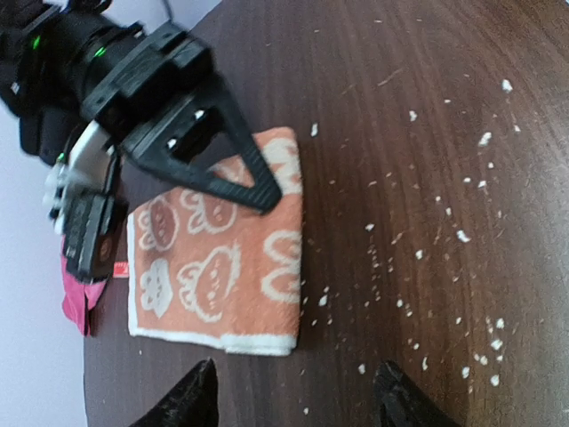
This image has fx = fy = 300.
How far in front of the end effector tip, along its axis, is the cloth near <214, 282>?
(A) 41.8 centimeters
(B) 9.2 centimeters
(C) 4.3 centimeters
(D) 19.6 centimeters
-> B
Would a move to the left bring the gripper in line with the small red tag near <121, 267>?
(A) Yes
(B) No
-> A
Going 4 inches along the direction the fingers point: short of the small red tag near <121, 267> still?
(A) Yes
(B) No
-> A
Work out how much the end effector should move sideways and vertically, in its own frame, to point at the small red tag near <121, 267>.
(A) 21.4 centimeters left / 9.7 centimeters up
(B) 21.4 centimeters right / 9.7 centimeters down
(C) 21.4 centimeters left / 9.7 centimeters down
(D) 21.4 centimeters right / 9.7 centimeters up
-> C
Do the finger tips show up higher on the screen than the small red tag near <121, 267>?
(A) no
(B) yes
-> A
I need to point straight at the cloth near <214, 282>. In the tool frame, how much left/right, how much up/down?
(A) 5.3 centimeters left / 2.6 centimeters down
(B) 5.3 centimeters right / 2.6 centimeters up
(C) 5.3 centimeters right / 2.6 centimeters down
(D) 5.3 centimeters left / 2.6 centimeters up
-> A
